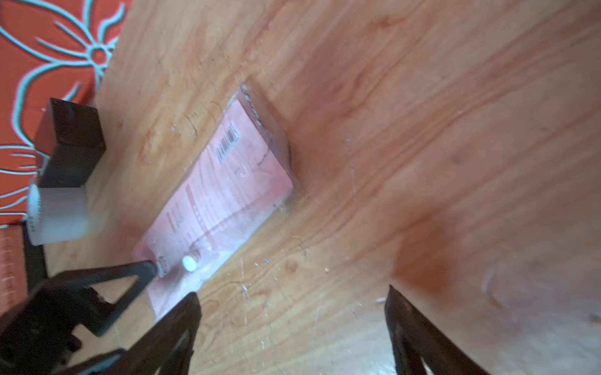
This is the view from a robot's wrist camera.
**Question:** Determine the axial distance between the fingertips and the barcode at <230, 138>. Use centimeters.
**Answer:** 8.8 centimeters

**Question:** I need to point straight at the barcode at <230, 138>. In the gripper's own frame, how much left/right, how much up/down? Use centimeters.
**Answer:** left 4.8 centimeters, up 4.6 centimeters

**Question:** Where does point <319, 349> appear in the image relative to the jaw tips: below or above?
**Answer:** below

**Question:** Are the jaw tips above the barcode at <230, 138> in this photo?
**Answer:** no

